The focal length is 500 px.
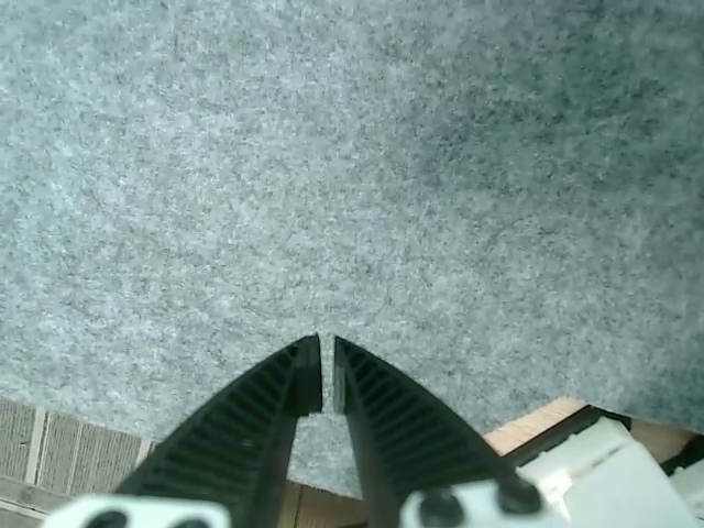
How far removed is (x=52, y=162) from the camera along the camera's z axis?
0.194 meters

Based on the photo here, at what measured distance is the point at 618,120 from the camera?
18.0 centimetres

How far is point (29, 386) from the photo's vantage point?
0.748 feet

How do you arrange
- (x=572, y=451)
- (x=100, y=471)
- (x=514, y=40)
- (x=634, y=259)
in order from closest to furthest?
(x=514, y=40)
(x=634, y=259)
(x=572, y=451)
(x=100, y=471)

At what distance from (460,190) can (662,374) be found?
0.386 feet

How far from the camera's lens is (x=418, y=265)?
0.663 feet

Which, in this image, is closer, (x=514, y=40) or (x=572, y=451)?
(x=514, y=40)

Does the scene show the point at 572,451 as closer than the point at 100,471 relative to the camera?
Yes

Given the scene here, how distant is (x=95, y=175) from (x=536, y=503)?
190 mm

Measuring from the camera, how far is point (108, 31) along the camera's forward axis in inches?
6.98

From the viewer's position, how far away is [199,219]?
0.200 meters

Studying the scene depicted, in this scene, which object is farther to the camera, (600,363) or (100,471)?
(100,471)

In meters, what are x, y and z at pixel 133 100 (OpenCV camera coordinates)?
(-0.080, -0.061, 0.185)

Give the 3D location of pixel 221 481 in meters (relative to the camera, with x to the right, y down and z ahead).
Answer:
(-0.020, 0.034, 0.079)

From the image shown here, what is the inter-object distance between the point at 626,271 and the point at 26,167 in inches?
9.46

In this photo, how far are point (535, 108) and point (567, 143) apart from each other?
1.8cm

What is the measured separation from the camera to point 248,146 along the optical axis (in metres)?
0.189

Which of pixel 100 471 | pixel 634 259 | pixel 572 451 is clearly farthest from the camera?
pixel 100 471

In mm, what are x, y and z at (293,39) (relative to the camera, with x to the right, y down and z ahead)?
(-20, -80, 175)

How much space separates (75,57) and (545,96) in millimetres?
170

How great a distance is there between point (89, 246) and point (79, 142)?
42 mm

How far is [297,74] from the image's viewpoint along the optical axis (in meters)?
0.179

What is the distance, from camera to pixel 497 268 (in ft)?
0.660
